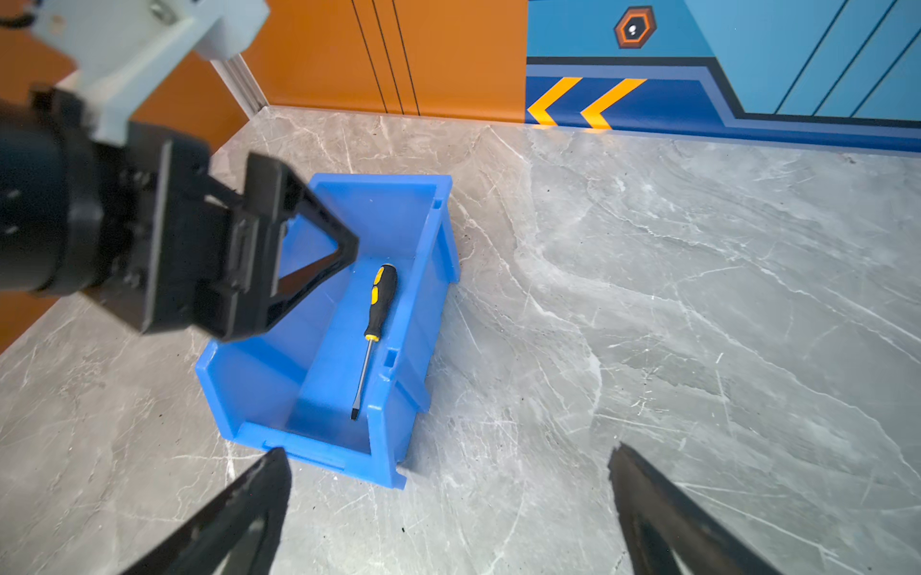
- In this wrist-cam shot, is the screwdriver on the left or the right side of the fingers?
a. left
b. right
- a
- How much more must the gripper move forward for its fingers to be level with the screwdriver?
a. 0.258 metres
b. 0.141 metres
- a
